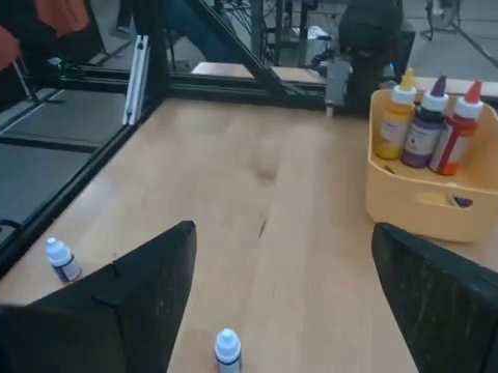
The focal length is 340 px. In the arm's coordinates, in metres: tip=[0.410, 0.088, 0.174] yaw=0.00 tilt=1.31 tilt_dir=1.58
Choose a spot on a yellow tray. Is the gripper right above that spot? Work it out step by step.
Yellow tray: pixel (414, 203)
Spot straight below the gripper: below the picture
Offset right in the picture ≈ 0.134 m
Offset up in the picture ≈ 0.167 m
Picture right, in the arm's axes = (cos(yaw), sin(yaw)) = (cos(0.00), sin(0.00)) = (1.000, 0.000)
Picture up, in the arm's axes = (-sin(yaw), cos(yaw)) = (0.000, 1.000)
Move = offset right × picture right + offset up × picture up = 0.134 × (1.000, 0.000) + 0.167 × (0.000, 1.000) = (0.134, 0.167) m
New position = tip + move = (0.410, 0.088) + (0.134, 0.167) = (0.544, 0.255) m
Length of the move = √(0.134² + 0.167²) = 0.214 m
Lined up (within 0.02 m)? 0.214 ≥ 0.02, so no
